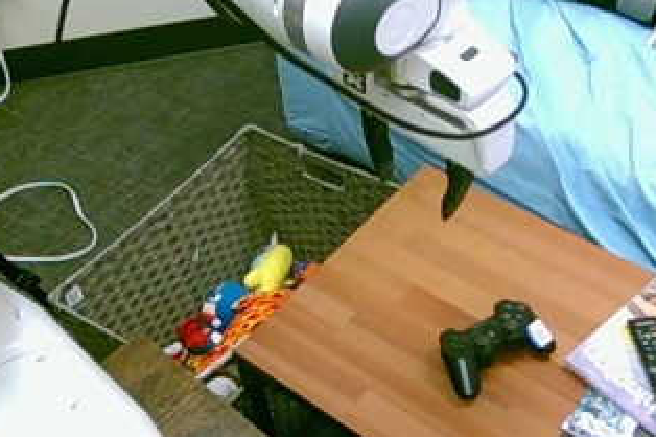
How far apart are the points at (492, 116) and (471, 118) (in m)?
0.018
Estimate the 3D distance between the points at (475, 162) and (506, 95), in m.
0.066
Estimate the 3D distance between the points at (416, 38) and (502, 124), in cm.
13.1
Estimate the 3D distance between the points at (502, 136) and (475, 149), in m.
0.026
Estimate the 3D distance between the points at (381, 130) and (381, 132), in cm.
0.3
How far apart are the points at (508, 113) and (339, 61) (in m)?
0.180
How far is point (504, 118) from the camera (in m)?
0.704
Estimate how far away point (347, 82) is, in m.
0.797
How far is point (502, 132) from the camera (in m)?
0.709
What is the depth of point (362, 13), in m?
0.562
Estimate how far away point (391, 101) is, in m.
0.766
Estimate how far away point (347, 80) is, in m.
0.796
